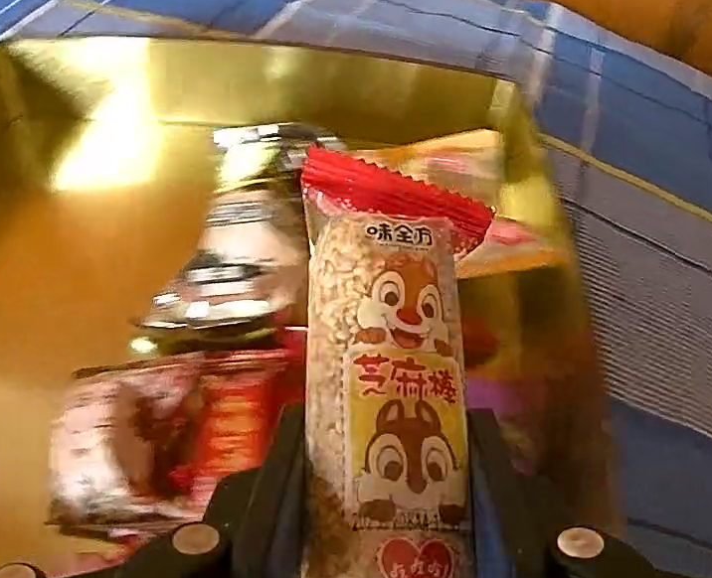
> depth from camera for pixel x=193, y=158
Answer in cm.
I'd estimate 28.9 cm.
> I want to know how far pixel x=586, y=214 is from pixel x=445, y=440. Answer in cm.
23.1 cm or so.
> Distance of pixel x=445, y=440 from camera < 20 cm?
Yes
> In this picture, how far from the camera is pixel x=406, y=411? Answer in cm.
It's 10.3 cm away.
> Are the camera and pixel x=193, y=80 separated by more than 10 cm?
Yes
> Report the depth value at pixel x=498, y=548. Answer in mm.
Around 79 mm.
